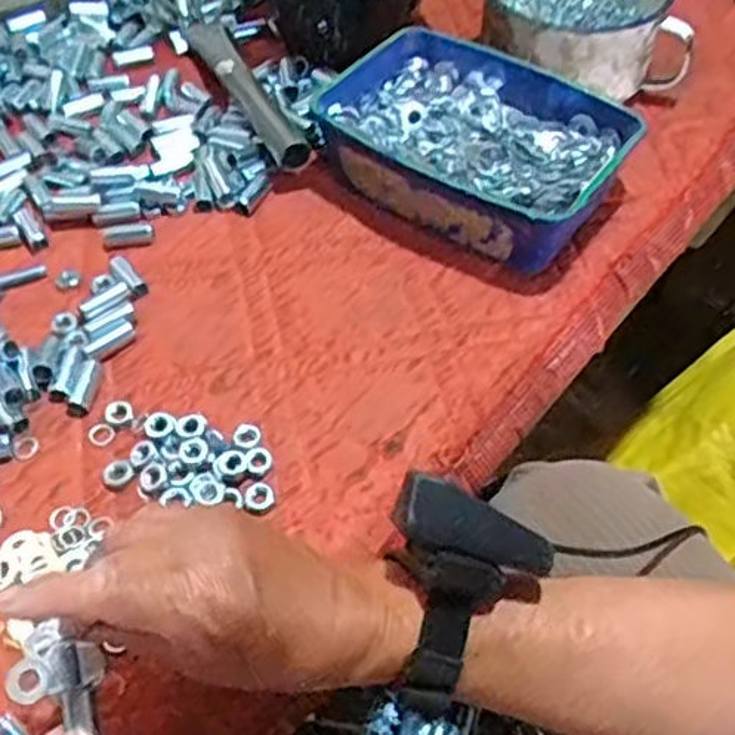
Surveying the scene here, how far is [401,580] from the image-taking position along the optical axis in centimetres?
39.3

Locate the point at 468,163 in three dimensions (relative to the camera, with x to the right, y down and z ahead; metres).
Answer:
(0.072, -0.145, 0.612)

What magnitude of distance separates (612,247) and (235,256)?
0.859 feet

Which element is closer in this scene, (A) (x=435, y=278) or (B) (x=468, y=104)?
(A) (x=435, y=278)

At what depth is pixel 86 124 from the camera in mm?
661

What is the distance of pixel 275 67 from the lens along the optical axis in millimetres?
697

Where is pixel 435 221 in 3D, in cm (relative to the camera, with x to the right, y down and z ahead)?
(4.7, -10.0, 58.8)

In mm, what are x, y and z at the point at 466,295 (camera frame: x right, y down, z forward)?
(66, -48, 569)

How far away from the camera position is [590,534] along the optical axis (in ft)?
1.537

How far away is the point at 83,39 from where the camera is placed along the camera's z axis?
73.2cm

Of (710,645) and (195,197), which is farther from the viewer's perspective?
(195,197)

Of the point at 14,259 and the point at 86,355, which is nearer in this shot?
the point at 86,355

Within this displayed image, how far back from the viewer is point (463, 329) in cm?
55.2

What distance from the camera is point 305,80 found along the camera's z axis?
68.7cm

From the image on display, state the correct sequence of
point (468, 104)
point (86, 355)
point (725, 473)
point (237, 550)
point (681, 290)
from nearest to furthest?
point (237, 550) → point (86, 355) → point (468, 104) → point (725, 473) → point (681, 290)

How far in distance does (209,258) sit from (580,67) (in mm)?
314

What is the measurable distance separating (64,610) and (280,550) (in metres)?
0.090

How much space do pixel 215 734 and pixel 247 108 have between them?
0.433 meters

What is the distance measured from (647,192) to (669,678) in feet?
1.214

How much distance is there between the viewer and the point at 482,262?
58.7cm

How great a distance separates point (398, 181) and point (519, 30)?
0.167 meters

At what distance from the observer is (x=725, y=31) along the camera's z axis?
746mm

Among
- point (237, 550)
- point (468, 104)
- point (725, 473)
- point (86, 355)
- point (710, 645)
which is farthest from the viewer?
point (725, 473)
